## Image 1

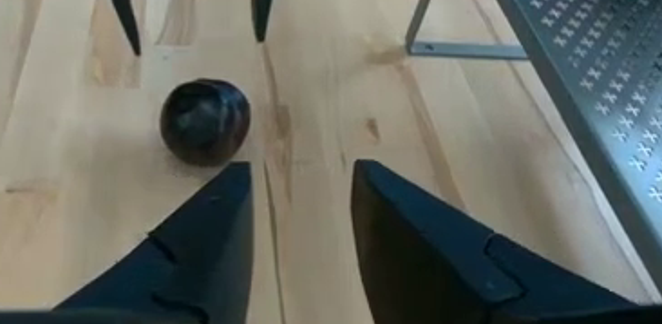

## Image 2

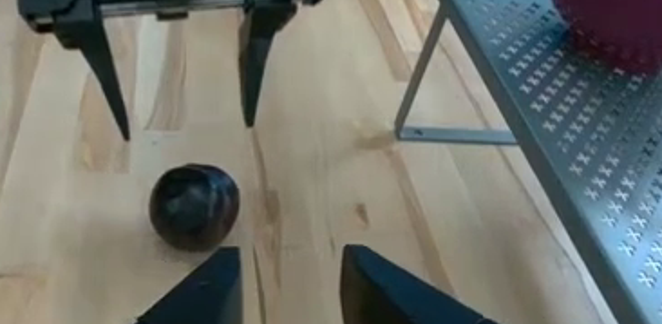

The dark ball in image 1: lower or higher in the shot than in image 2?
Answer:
higher
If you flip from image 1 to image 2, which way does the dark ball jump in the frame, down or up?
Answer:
down
